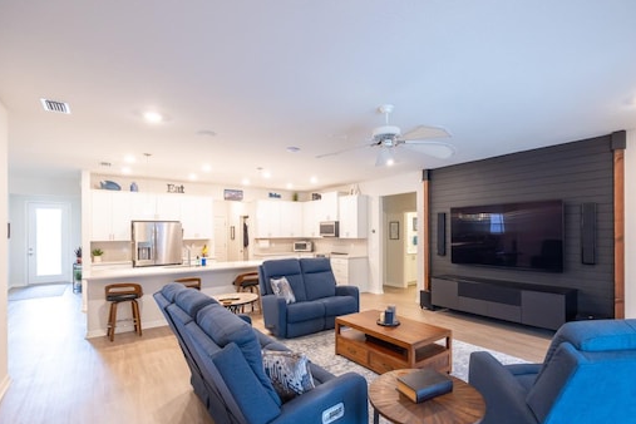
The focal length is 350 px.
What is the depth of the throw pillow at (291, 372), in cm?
195.6
